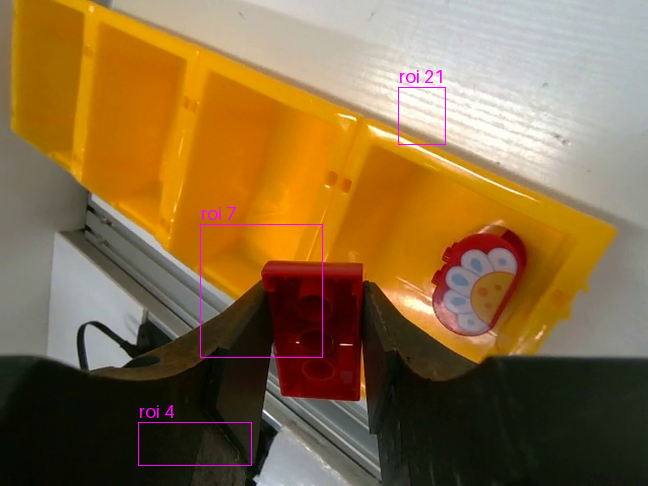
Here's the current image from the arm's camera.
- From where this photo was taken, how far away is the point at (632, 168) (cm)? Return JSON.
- {"answer_cm": 20.5}
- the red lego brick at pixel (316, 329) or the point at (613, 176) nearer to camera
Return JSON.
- {"answer": "red lego brick at pixel (316, 329)"}
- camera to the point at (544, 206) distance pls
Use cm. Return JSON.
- {"answer_cm": 16.1}
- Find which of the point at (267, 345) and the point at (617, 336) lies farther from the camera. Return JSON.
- {"answer": "point at (617, 336)"}
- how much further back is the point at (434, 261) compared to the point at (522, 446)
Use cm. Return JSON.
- {"answer_cm": 23.5}
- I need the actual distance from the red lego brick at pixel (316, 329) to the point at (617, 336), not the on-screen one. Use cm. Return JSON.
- {"answer_cm": 18.9}
